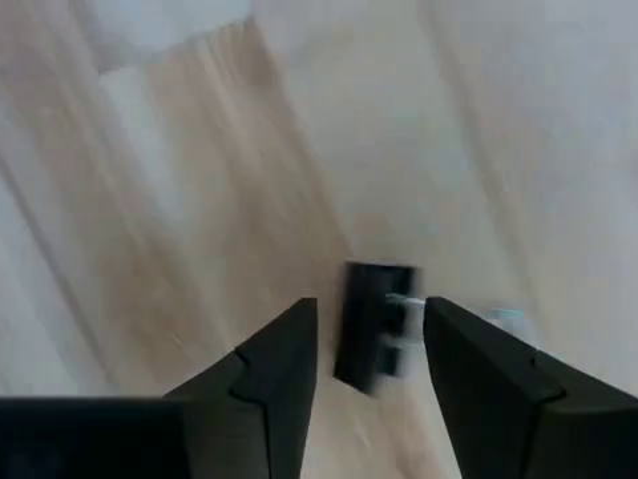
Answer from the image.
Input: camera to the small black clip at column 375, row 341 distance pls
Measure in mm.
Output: around 119 millimeters
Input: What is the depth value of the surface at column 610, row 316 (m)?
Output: around 0.131 meters
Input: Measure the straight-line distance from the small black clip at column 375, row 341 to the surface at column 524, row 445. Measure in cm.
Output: around 6.1 centimeters
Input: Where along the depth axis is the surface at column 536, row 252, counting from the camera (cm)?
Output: around 12.7 centimeters
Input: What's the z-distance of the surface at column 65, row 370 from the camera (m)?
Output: around 0.123 meters
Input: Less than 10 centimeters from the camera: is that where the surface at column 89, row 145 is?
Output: no
